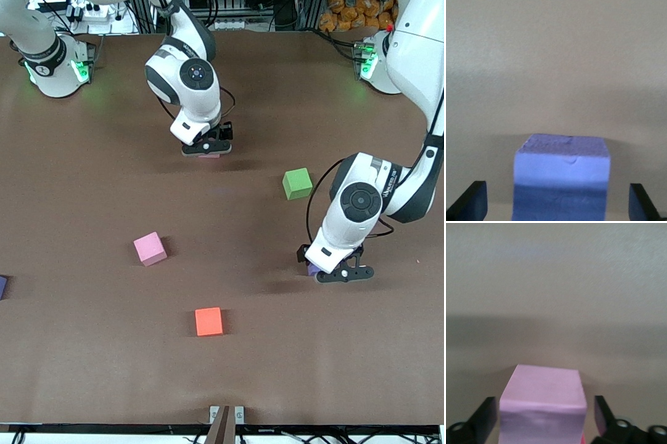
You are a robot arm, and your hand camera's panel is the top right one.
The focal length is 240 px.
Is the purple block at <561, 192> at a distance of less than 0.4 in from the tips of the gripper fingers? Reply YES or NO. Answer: NO
